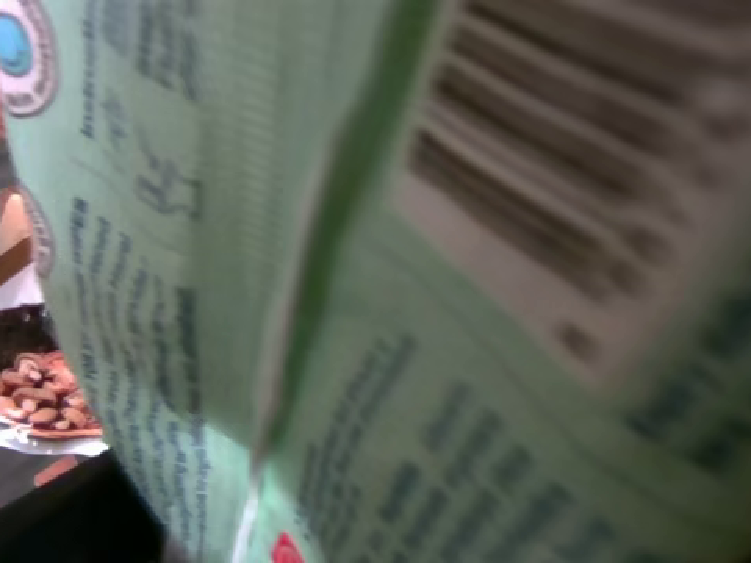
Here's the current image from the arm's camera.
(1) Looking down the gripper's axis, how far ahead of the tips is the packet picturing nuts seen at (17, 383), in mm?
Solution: 21 mm
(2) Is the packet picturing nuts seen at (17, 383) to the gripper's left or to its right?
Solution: left
